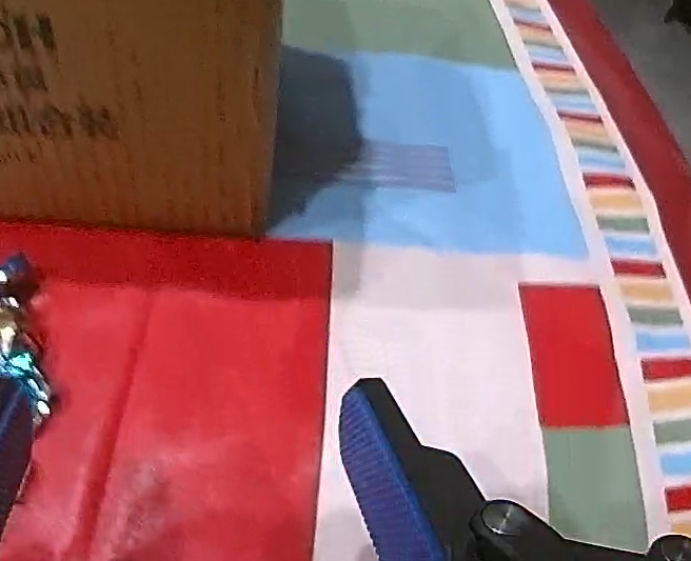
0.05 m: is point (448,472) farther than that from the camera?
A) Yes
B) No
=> A
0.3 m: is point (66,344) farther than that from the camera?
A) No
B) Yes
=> A
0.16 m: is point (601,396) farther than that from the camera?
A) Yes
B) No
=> A
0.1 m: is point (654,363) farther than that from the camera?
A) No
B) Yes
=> B
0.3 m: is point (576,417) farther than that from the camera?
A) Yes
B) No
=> B
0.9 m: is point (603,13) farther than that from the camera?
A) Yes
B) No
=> A
